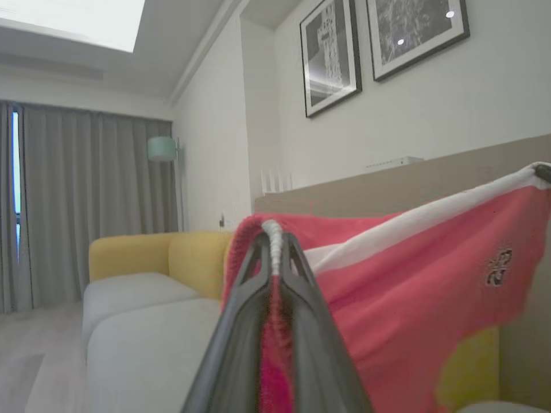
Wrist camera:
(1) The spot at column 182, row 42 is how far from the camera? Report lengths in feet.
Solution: About 8.2 feet.
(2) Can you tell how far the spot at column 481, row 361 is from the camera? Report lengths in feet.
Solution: About 2.1 feet.
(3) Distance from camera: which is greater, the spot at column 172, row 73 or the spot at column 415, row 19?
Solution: The spot at column 172, row 73.
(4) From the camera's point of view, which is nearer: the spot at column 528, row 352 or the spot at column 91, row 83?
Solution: The spot at column 528, row 352.
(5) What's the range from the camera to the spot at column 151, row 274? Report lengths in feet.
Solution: About 7.1 feet.
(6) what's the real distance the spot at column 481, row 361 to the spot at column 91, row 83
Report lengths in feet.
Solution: About 12.5 feet.
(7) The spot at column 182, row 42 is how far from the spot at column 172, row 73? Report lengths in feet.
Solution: About 1.6 feet.
